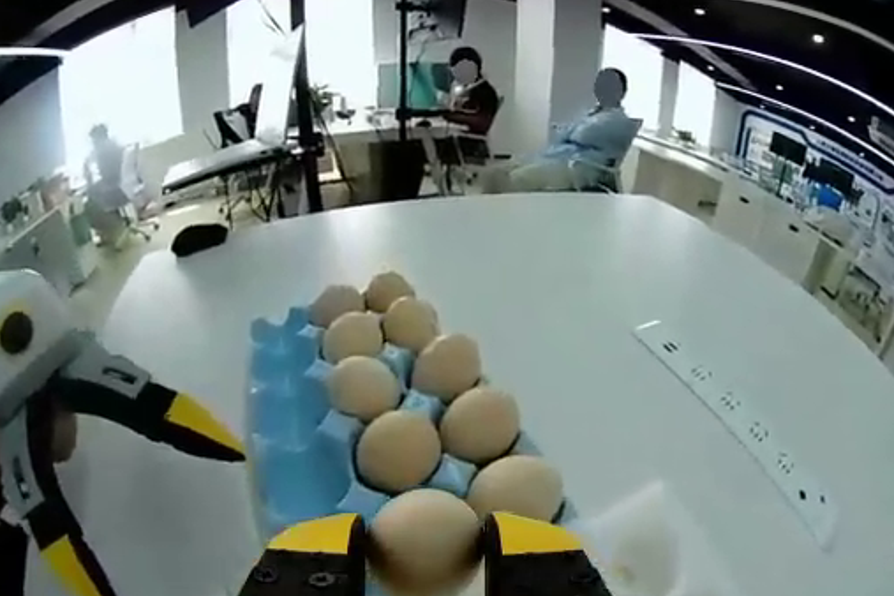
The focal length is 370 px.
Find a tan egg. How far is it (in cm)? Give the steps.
Location: (447, 365)
Opposite edges: (436, 396), (462, 336)
Size in the image = √((462 − 436)² + (396 − 336)²) = 65 px
True size ≈ 4.0 cm
Distance = focal length × true size / size in the image = 370 × 4.0 / 65 = 22.8 cm
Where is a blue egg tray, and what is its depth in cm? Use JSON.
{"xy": [302, 443], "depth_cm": 20.1}
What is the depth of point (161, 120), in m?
2.897
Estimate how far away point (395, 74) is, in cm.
332.6
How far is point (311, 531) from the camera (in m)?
0.088
